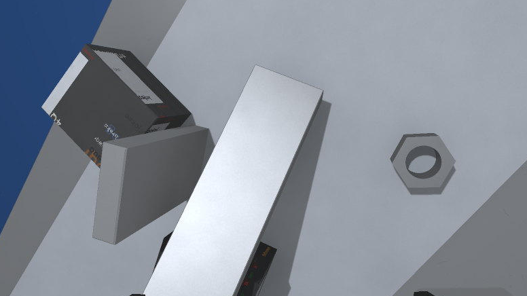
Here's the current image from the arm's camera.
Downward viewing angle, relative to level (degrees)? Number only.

73

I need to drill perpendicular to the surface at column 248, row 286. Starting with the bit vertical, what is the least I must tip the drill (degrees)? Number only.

0

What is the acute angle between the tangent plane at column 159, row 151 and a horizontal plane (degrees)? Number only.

90

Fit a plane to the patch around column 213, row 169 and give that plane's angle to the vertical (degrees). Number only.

65

